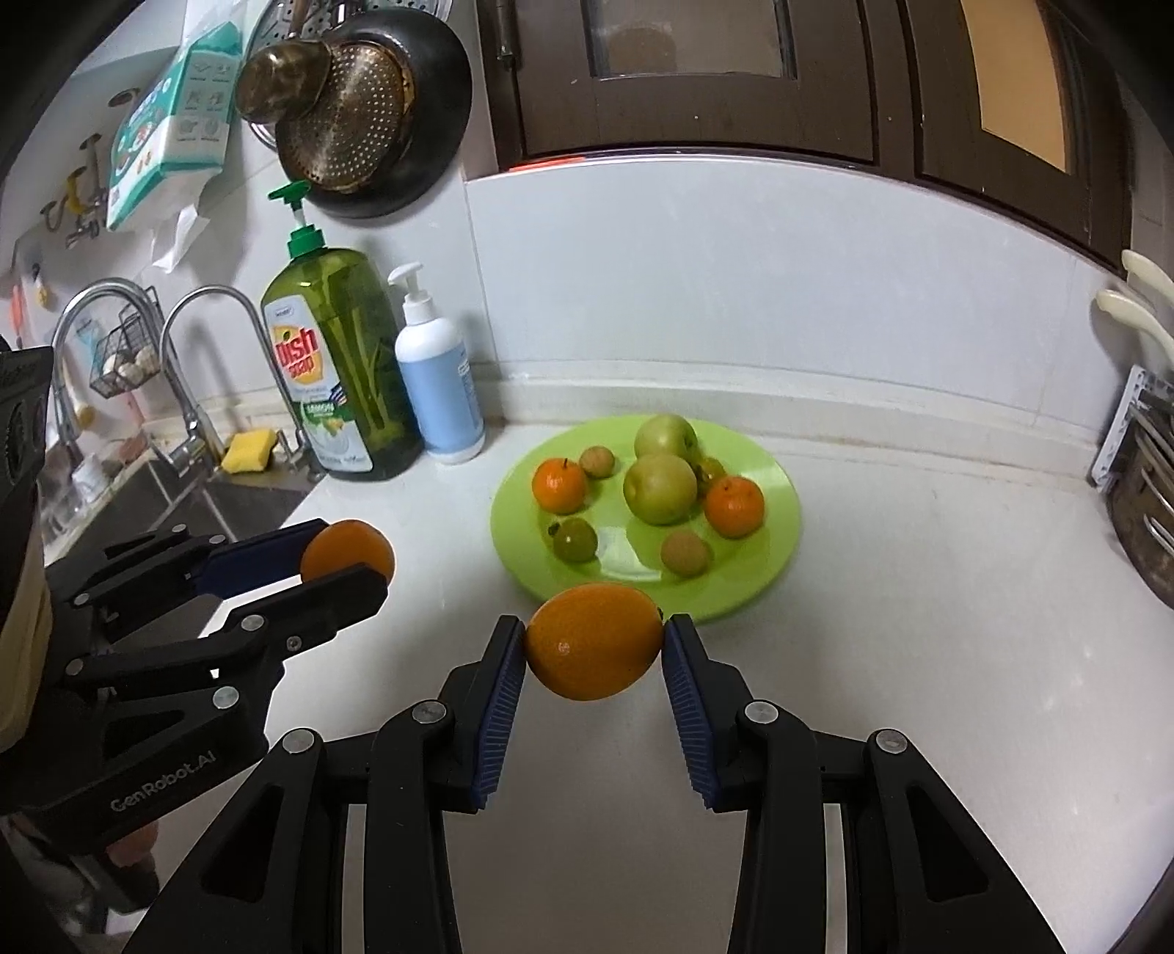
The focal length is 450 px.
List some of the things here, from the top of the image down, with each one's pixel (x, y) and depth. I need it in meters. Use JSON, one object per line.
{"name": "green dish soap bottle", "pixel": [329, 318], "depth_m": 0.297}
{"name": "white blue pump bottle", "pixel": [431, 353], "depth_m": 0.336}
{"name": "green apple", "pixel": [673, 434], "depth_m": 0.327}
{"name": "yellow sponge", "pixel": [250, 451], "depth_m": 0.482}
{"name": "brown round fruit", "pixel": [598, 461], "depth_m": 0.350}
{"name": "green apple", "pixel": [660, 489], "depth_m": 0.293}
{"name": "small green fruit", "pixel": [574, 540], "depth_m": 0.285}
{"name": "brown round fruit", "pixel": [683, 552], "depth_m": 0.270}
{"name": "green plate", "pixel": [741, 569], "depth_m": 0.266}

